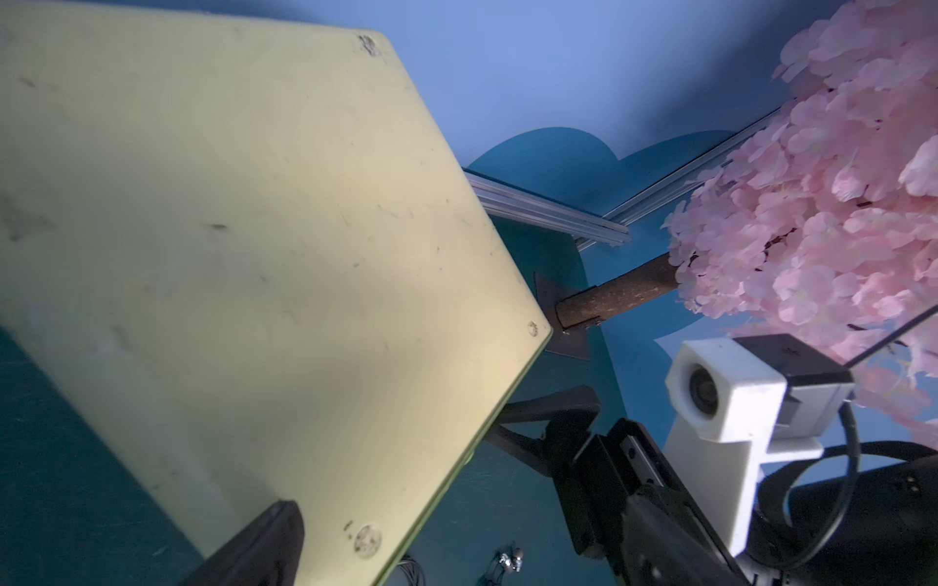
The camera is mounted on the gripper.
sideways and up-down fingertip shift to the pink blossom tree: 33.1 centimetres to the right, then 1.1 centimetres up
forward gap from fingertips along the tool axis to the pink blossom tree: 25.3 centimetres
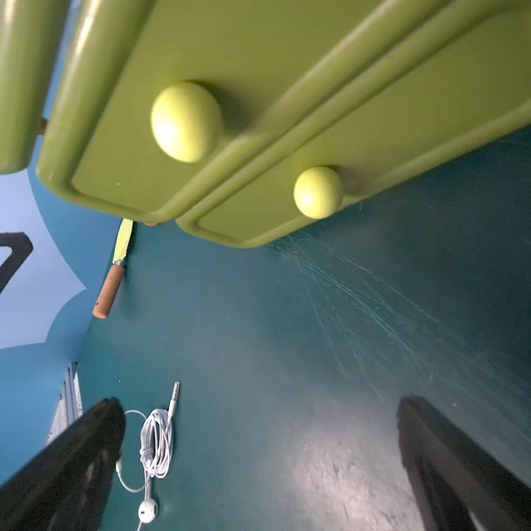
sideways and up-down fingertip shift to the round pale knob near (185, 109): 2.2 centimetres to the left, then 8.3 centimetres up
forward gap from fingertips along the tool axis to the round pale knob near (185, 109): 4.3 centimetres
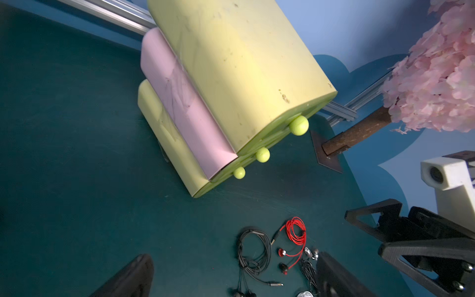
sideways and up-down fingertip shift to the round knob near (299, 125): 8.2 centimetres to the right, then 2.7 centimetres up
forward gap from fingertips along the tool axis to the round knob near (299, 125): 14.3 centimetres
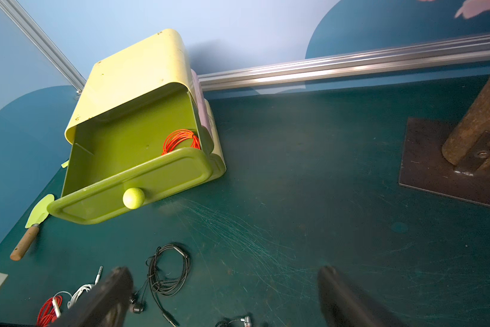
forward gap from fingertips along the tool axis to the round knob: 13.2 centimetres
